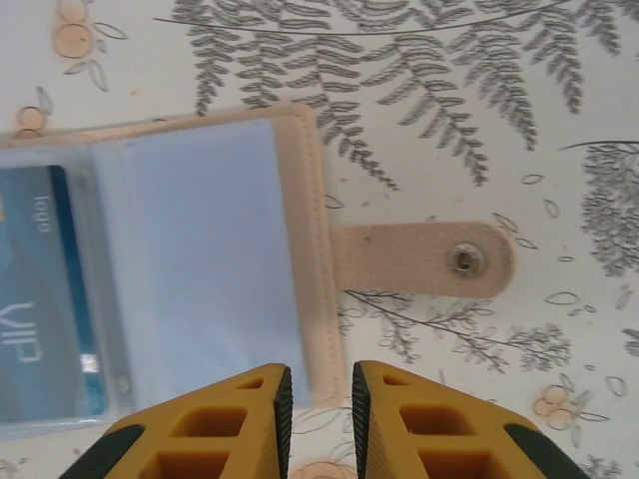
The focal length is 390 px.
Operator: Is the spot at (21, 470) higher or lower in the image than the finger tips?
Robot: In the image, the spot at (21, 470) appears lower than the finger tips.
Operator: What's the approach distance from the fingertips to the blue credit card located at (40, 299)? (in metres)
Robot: Close to 0.042 m.
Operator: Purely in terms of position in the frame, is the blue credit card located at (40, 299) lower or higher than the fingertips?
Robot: In the frame, the blue credit card located at (40, 299) appears higher than the fingertips.
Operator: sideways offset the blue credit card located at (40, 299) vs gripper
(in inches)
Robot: 3.8 in left to line up with the blue credit card located at (40, 299).
